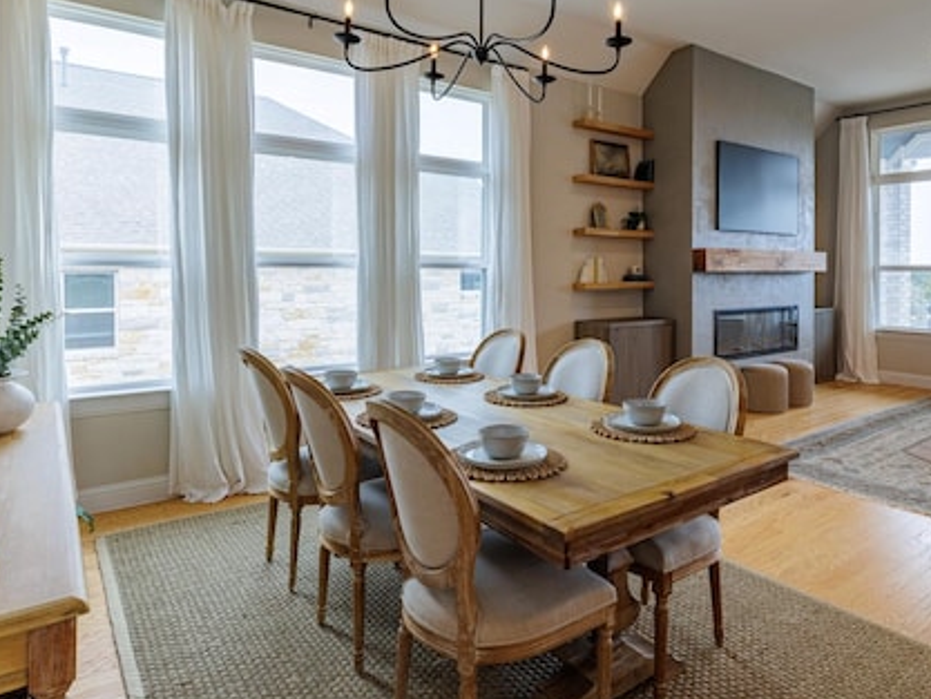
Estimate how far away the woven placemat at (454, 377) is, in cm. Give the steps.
Edge pixels: (414, 377), (485, 376)
Real size ≈ 32.2 cm
Apparent size = √((485 - 414)² + (377 - 376)²) = 71 px
Focal length ≈ 620 px
Distance from the camera = focal length × real size / apparent size = 620 × 32.2 / 71 = 281.2 cm
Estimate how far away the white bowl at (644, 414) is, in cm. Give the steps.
Edge pixels: (623, 412), (665, 412)
Real size ≈ 13.2 cm
Apparent size = 665 - 623 = 42 px
Distance from the camera = focal length × real size / apparent size = 620 × 13.2 / 42 = 194.9 cm
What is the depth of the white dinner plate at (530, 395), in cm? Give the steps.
Edge pixels: (489, 395), (561, 395)
Real size ≈ 28.3 cm
Apparent size = 561 - 489 = 72 px
Distance from the camera = focal length × real size / apparent size = 620 × 28.3 / 72 = 243.7 cm
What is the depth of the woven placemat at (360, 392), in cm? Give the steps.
Edge pixels: (335, 396), (380, 387)
Real size ≈ 18.7 cm
Apparent size = √((380 - 335)² + (396 - 387)²) = 46 px
Distance from the camera = focal length × real size / apparent size = 620 × 18.7 / 46 = 252.0 cm
